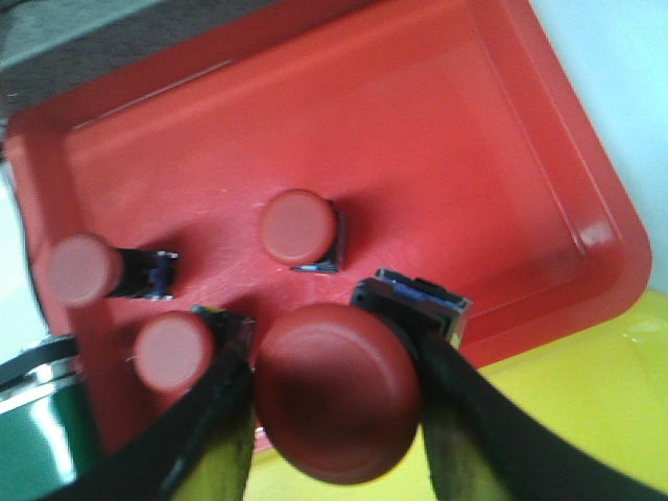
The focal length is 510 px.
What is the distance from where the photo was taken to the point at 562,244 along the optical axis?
0.30m

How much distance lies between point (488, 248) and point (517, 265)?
0.060 ft

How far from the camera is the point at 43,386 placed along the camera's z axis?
26.2cm

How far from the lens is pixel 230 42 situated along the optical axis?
1.062 feet

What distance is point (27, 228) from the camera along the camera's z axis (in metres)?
0.32

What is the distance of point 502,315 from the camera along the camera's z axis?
0.29m

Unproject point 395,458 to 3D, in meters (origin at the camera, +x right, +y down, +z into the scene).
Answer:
(0.012, 0.042, 0.098)

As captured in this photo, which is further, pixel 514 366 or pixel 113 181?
pixel 113 181

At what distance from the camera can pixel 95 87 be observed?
1.050ft

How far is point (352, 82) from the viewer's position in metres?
0.33

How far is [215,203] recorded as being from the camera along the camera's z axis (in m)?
0.33

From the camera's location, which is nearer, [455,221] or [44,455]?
[44,455]

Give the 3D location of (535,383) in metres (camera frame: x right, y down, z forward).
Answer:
(0.115, 0.082, 0.292)

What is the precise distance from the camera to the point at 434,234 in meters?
0.31

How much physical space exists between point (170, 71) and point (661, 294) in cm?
31.7

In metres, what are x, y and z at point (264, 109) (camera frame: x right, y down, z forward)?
(-0.044, -0.085, 0.340)

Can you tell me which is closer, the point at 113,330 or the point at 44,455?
the point at 44,455

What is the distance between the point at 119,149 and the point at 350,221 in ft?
0.54

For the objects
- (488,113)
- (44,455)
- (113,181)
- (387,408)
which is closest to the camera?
(387,408)

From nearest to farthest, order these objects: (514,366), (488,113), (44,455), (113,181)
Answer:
(44,455)
(514,366)
(488,113)
(113,181)

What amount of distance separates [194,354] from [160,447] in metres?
0.18

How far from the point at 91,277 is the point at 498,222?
0.23 meters

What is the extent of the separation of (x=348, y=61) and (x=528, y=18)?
0.11 m
